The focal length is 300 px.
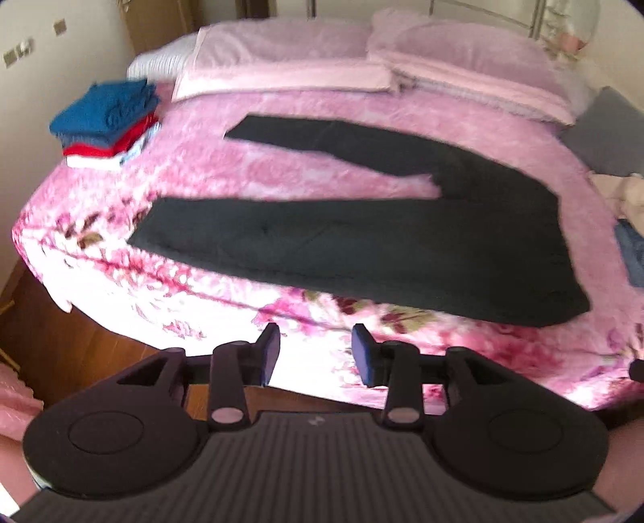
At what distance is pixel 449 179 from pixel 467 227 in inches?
5.71

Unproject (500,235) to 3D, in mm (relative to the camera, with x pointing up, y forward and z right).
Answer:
(43, 467, 331)

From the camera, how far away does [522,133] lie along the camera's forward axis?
2.317 ft

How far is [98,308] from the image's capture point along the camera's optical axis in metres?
0.551

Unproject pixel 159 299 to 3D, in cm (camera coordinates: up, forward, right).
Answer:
(-6.6, 44.1, -25.5)

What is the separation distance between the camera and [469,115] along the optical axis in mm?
745

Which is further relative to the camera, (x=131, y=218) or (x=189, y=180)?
(x=189, y=180)

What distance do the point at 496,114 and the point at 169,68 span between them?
3.719 feet

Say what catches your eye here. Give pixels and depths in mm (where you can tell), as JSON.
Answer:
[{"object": "wooden floor", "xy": [60, 346]}, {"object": "bed", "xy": [226, 318], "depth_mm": 419}]

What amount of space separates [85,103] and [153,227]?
47.2 cm

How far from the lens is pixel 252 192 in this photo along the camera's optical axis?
0.547 meters

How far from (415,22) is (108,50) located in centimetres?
172.2

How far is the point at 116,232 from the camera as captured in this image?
0.491 meters

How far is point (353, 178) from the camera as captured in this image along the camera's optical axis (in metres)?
0.577

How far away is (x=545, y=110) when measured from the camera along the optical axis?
675 millimetres

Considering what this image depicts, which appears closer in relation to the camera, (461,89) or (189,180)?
(189,180)

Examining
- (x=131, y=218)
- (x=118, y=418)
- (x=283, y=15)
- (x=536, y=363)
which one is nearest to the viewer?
(x=118, y=418)

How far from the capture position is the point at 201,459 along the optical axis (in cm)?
4.5
